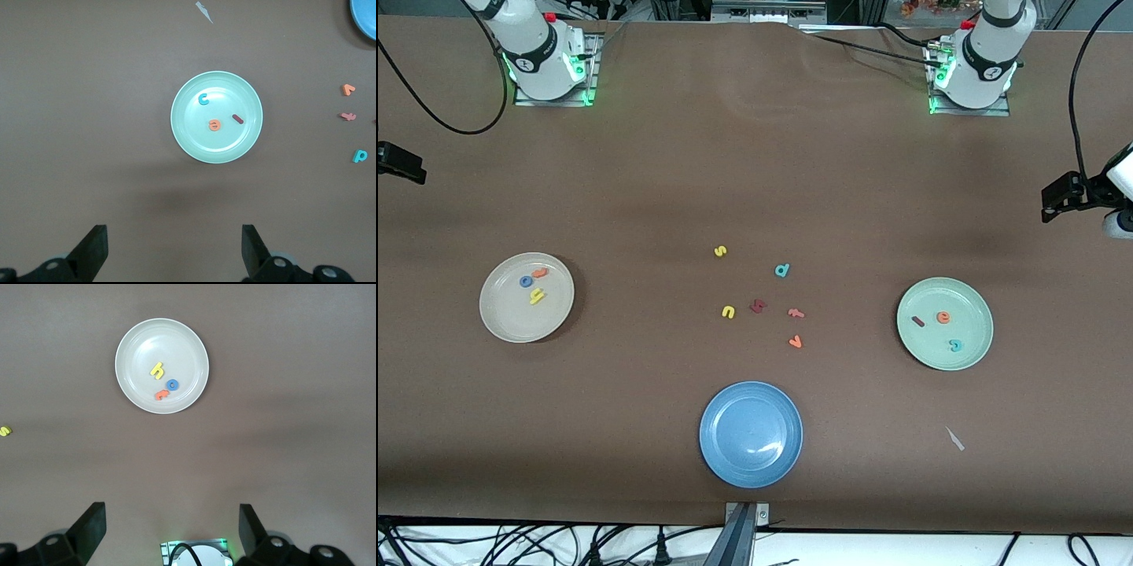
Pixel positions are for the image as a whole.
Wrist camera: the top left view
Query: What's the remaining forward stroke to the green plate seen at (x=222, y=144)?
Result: Approx. 351 mm
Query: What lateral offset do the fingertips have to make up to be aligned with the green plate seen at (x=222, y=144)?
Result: 84 mm to the right
